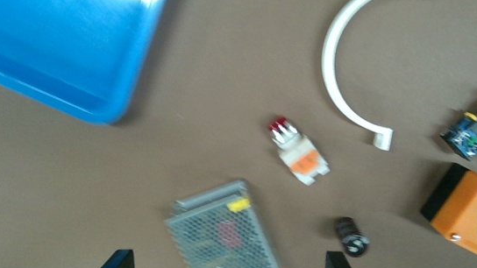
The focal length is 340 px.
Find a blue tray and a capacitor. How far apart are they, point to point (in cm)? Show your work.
Blue tray: pixel (66, 3), depth ≈ 37.4 cm
Capacitor: pixel (354, 242), depth ≈ 38.4 cm
Difference across the image ≈ 42.0 cm
Depth difference = 38.4 - 37.4 = 1.0 cm
Total distance = sqrt(difference across the image^2 + depth difference^2) = sqrt(42.0^2 + 1.0^2) = 42.0 cm
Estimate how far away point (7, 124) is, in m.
0.41
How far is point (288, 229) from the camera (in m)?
0.43
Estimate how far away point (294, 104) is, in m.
0.40
